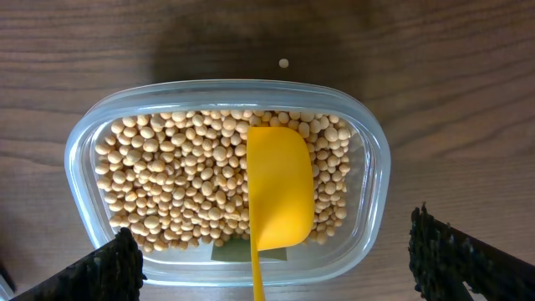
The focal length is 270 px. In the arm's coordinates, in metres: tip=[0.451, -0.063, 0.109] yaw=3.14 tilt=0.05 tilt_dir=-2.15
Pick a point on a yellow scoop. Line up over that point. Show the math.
Yellow scoop: at (278, 188)
Where the gripper would land: (262, 191)
Gap right in the picture ≈ 0.007 m
Gap up in the picture ≈ 0.000 m
Picture right, in the arm's axes = (cos(yaw), sin(yaw)) = (cos(3.14), sin(3.14)) = (-1.000, 0.002)
Picture up, in the arm's axes = (-sin(yaw), cos(yaw)) = (-0.002, -1.000)
Move = gap right × picture right + gap up × picture up = 0.007 × (-1.000, 0.002) + 0.000 × (-0.002, -1.000) = (-0.007, 0.000) m
Target = tip + move = (0.451, -0.063) + (-0.007, 0.000) = (0.444, -0.063) m
Distance to move = √((-0.007)² + 0.000²) = 0.007 m
Lined up before moving (within 0.02 m)? 0.007 < 0.02, so yes
